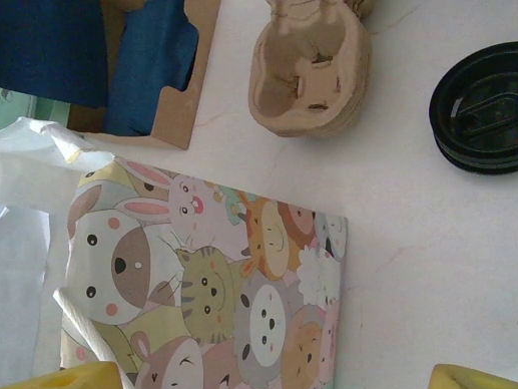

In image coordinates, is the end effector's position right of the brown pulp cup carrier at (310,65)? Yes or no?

no

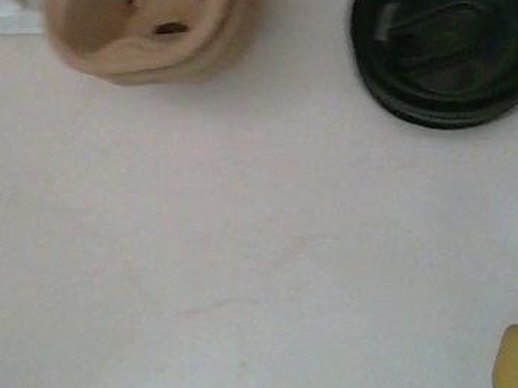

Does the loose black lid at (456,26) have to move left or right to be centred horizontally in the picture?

left

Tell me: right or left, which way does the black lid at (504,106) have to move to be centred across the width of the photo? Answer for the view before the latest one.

left

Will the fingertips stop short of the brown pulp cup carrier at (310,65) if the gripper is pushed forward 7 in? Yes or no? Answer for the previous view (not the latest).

yes

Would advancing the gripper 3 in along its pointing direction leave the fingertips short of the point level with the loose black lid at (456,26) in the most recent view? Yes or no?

yes

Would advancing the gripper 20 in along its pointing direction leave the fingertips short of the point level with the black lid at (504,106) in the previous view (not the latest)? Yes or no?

no

